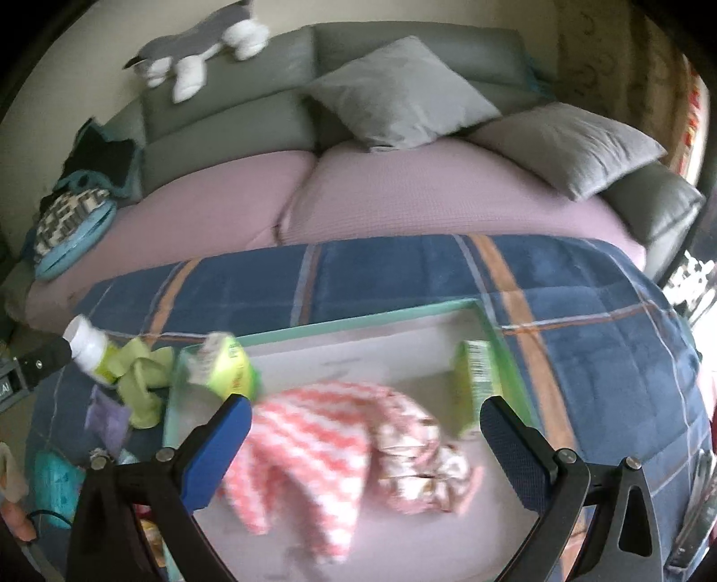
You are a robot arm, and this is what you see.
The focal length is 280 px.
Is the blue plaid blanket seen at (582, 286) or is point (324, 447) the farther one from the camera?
the blue plaid blanket seen at (582, 286)
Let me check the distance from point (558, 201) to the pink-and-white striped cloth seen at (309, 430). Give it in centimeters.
roughly 55.0 cm
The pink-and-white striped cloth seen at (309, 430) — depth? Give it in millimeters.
roughly 164 mm
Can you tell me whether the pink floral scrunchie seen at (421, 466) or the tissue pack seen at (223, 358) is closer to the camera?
the pink floral scrunchie
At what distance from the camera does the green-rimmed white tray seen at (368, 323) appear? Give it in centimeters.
roughly 23.9 cm
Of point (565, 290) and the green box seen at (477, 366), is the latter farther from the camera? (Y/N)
N
